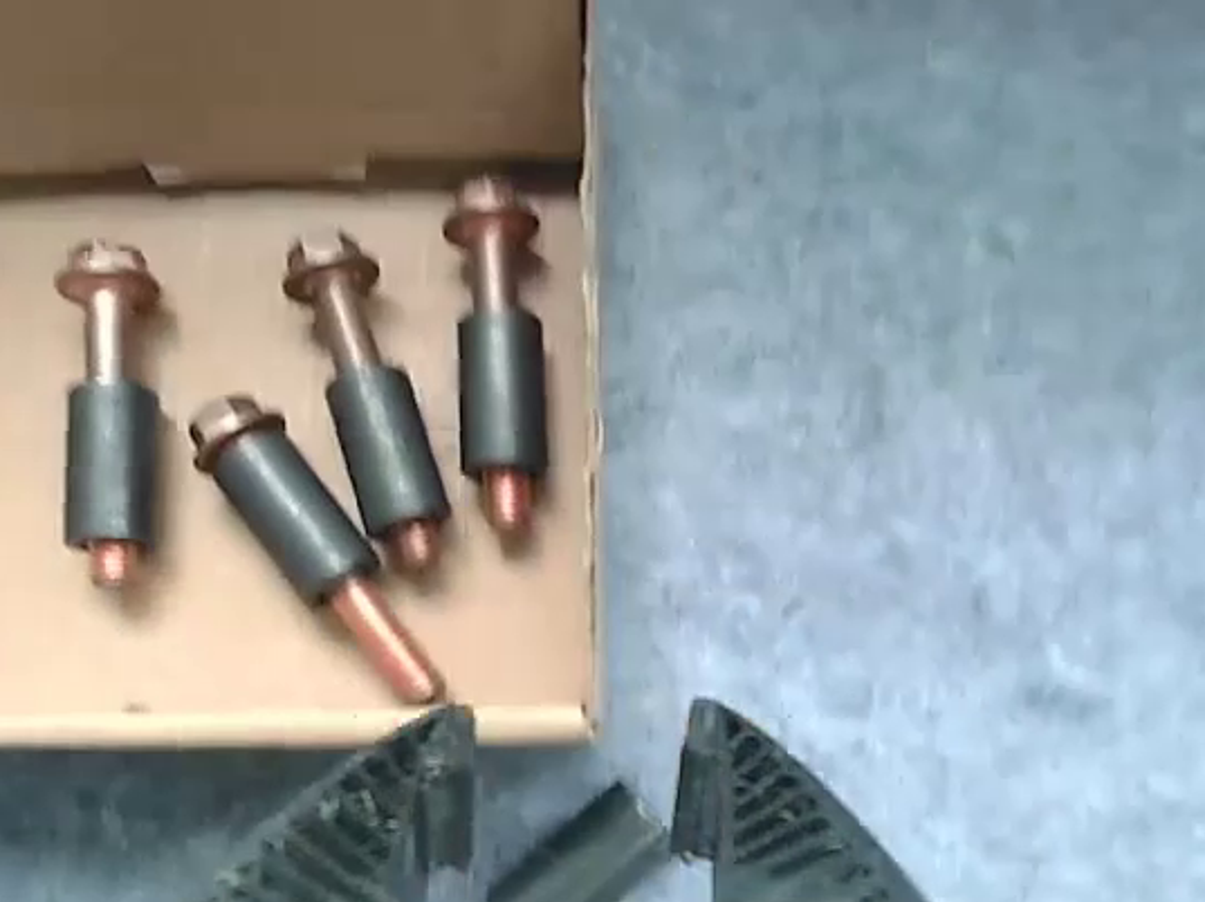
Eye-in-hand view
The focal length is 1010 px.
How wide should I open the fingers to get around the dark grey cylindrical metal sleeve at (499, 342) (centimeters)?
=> That'd be about 1.7 centimeters.
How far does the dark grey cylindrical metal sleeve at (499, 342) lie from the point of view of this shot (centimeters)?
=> Roughly 20.5 centimeters.
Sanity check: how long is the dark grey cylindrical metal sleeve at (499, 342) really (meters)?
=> 0.033 meters or so.
